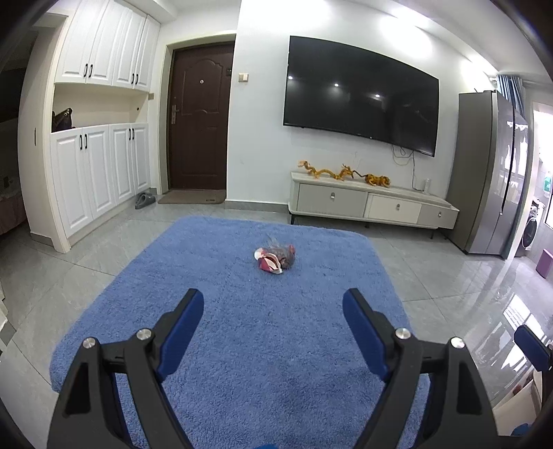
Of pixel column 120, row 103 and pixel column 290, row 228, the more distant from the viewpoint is pixel column 120, row 103.
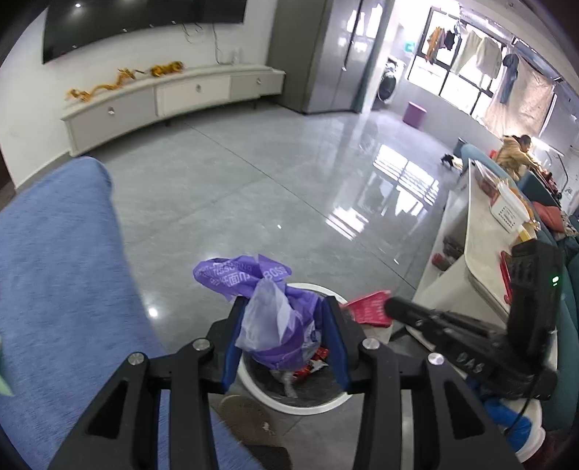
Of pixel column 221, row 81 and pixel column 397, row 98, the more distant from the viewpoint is pixel column 397, row 98.
